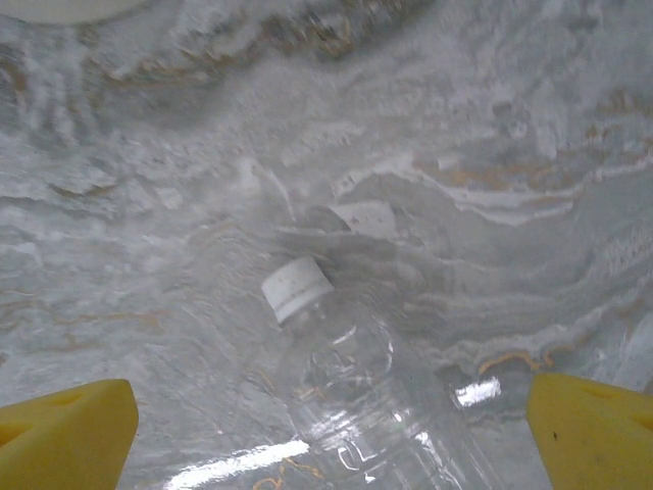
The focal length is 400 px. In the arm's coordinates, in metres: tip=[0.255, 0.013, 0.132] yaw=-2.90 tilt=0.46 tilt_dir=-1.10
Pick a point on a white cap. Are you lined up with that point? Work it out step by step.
White cap: pixel (298, 283)
Going straight down, the gripper lands at: (357, 314)
Error right in the image ≈ -0.024 m
Error up in the image ≈ 0.019 m
Image right, in the arm's axes = (cos(yaw), sin(yaw)) = (cos(-2.90), sin(-2.90)) = (-0.971, -0.239)
Image up, in the arm's axes = (-sin(yaw), cos(yaw)) = (0.239, -0.971)
Move = error right × image right + error up × image up = -0.024 × (-0.971, -0.239) + 0.019 × (0.239, -0.971) = (0.028, -0.013) m
Target = tip + move = (0.255, 0.013) + (0.028, -0.013) = (0.283, 0.000) m
Distance to move = √(0.028² + (-0.013)²) = 0.031 m
Lined up (within 0.02 m)? 0.031 ≥ 0.02, so no
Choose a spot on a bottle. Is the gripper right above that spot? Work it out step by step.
Bottle: pixel (380, 424)
Going straight down, the gripper lands at: (357, 314)
Error right in the image ≈ 0.011 m
Error up in the image ≈ -0.059 m
Image right, in the arm's axes = (cos(yaw), sin(yaw)) = (cos(-2.90), sin(-2.90)) = (-0.971, -0.239)
Image up, in the arm's axes = (-sin(yaw), cos(yaw)) = (0.239, -0.971)
Move = error right × image right + error up × image up = 0.011 × (-0.971, -0.239) + (-0.059) × (0.239, -0.971) = (-0.025, 0.055) m
Target = tip + move = (0.255, 0.013) + (-0.025, 0.055) = (0.230, 0.068) m
Distance to move = √((-0.025)² + 0.055²) = 0.060 m
Lined up (within 0.02 m)? 0.060 ≥ 0.02, so no
